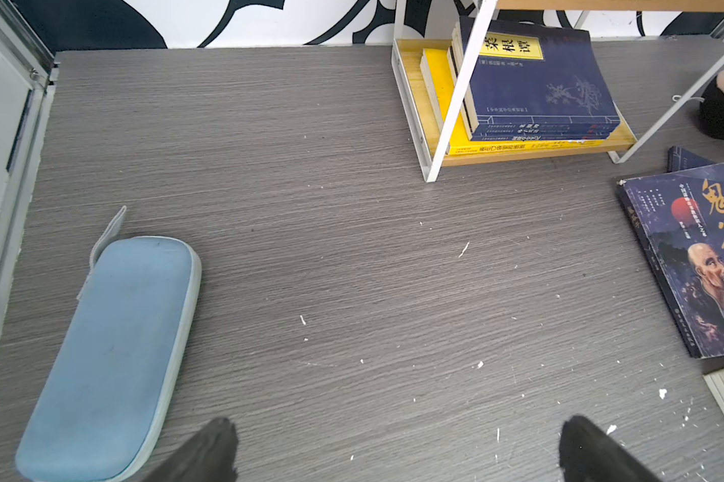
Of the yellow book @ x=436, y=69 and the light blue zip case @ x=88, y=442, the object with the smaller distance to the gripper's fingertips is the light blue zip case.
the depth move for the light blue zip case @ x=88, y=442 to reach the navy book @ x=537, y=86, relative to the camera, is farther
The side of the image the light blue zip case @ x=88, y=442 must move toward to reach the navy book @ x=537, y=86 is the right.
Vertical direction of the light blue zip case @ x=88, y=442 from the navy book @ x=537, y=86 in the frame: down
